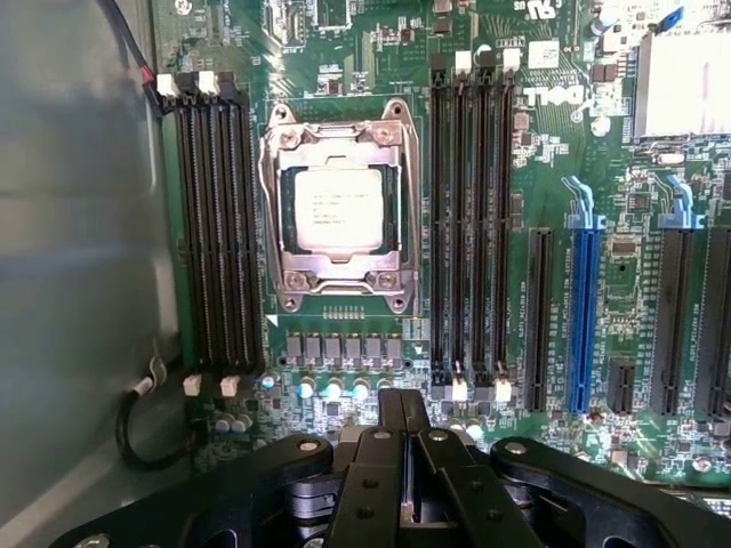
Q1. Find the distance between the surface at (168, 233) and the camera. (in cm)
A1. It's 23.4 cm away.

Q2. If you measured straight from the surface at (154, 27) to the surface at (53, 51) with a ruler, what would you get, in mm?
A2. Around 70 mm.

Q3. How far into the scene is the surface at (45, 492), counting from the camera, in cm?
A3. It's 16.3 cm away.

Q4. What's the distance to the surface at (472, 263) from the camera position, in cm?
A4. 21.6 cm.

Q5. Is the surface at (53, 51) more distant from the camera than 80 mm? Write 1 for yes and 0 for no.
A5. 1

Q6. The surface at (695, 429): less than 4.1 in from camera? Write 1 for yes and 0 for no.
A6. 0

